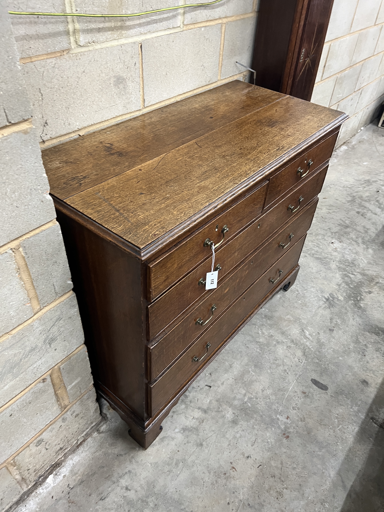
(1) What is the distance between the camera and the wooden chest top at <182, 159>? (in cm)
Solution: ~165.9 cm
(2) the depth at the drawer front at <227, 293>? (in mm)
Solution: ~1884 mm
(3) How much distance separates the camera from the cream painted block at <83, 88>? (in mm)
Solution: ~1713 mm
